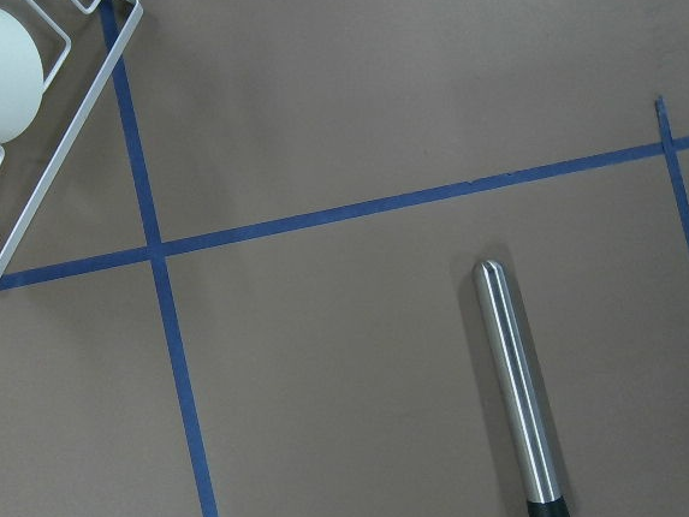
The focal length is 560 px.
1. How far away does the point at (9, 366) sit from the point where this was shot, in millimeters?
371 mm
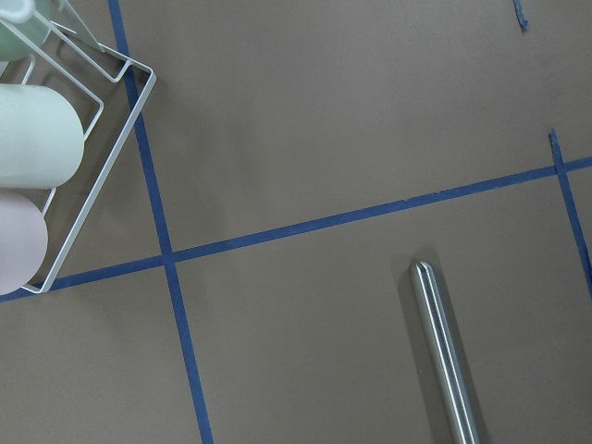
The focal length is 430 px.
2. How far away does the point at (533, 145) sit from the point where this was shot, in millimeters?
435 mm
